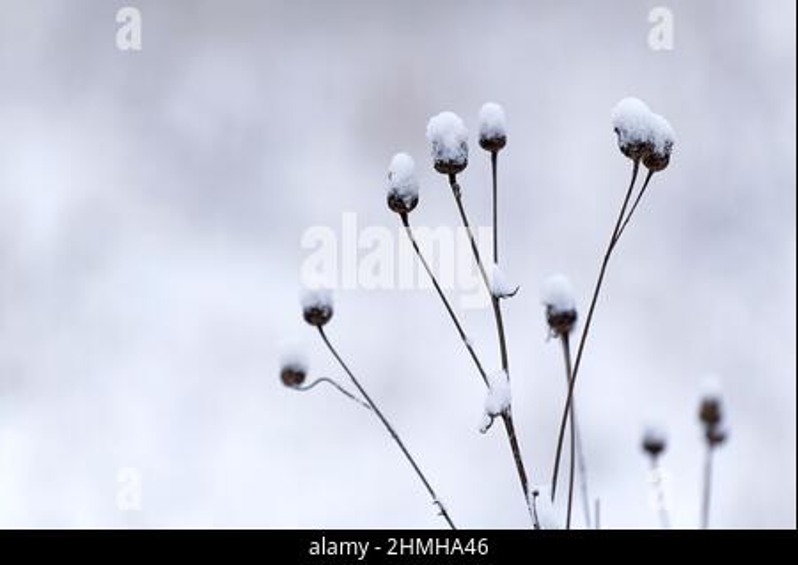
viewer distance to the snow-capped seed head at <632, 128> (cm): 42
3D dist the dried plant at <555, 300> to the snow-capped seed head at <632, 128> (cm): 5
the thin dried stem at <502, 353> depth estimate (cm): 39
